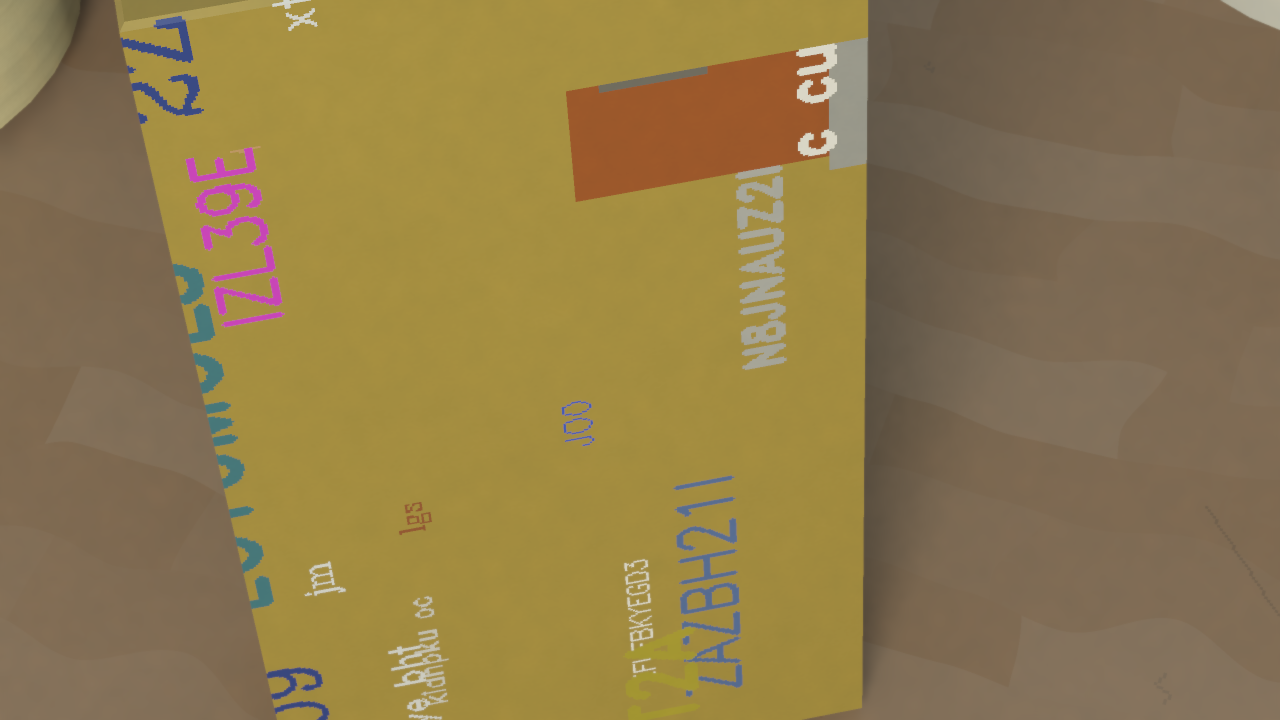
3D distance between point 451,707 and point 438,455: 6.3 cm.
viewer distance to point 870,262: 61.9 cm.
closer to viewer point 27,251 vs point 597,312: Point 597,312.
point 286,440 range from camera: 48.1 cm.
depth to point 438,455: 49.0 cm.
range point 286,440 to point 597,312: 4.6 cm.
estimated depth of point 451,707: 53.9 cm.
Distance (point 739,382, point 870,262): 13.2 cm.
